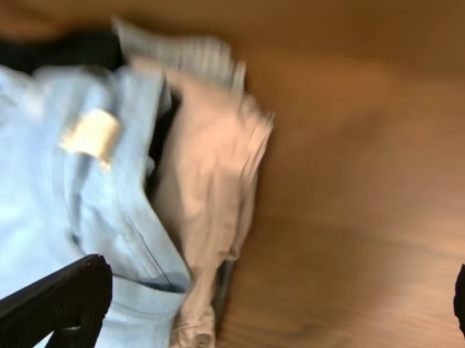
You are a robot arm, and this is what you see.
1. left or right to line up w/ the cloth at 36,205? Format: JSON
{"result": "left"}
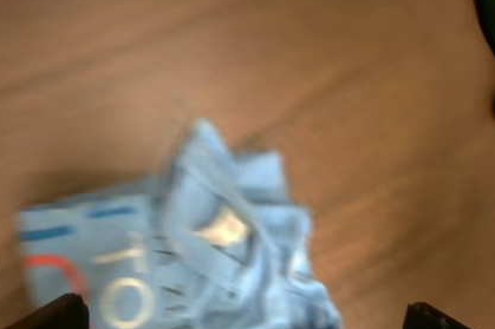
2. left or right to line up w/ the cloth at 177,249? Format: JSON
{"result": "left"}
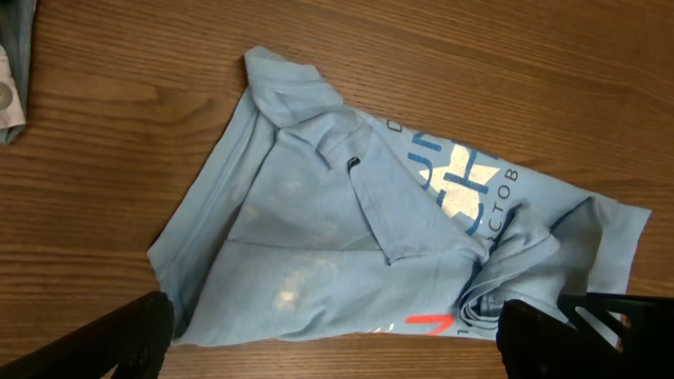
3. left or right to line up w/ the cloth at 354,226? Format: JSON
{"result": "right"}
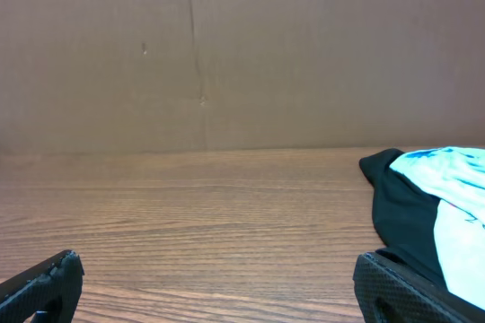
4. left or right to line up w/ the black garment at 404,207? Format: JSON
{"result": "right"}
